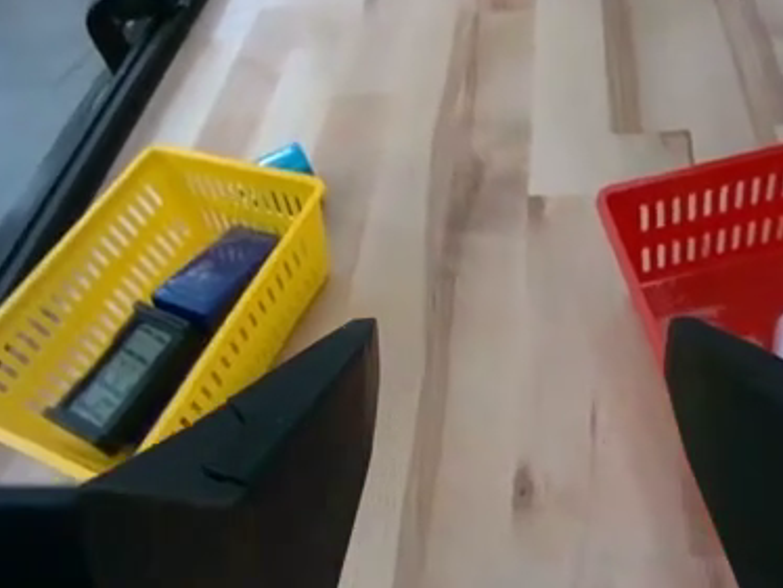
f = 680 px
1. what sideways move puts the gripper in line with the red basket at (x=765, y=231) (centimetres)?
For the red basket at (x=765, y=231): 12.1 cm to the right.
2. Would the red basket at (x=765, y=231) remain out ahead of the end effector after it moves 41 cm forward? Yes or no?
no
